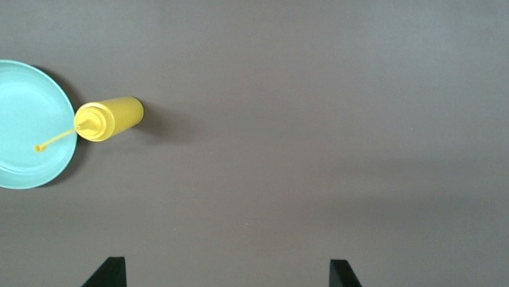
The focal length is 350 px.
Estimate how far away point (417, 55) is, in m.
0.55
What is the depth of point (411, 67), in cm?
54.8
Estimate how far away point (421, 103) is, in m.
0.56
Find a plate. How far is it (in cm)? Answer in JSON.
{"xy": [4, 125], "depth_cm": 54.6}
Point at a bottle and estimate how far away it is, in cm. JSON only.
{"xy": [111, 118], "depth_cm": 42.4}
